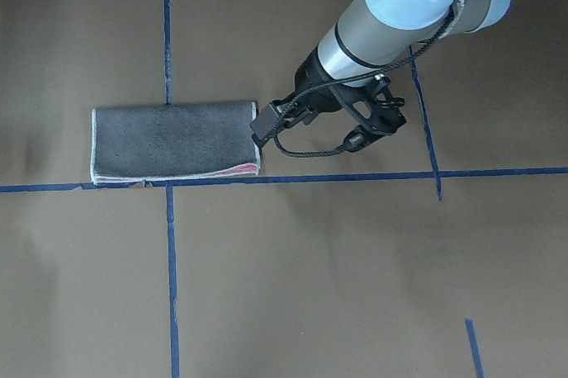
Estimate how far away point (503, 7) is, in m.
0.629
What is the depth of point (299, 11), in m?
0.970
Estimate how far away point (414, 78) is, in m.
0.926
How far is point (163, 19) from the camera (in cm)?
95.5
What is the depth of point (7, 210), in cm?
80.9
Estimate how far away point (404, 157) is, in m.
0.868
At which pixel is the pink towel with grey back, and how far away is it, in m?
(130, 144), 0.846 m
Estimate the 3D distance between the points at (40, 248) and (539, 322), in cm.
69.2
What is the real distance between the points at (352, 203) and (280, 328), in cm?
20.6
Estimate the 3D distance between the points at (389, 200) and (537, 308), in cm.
23.9
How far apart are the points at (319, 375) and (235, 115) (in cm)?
37.7
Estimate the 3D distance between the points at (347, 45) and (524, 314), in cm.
47.9
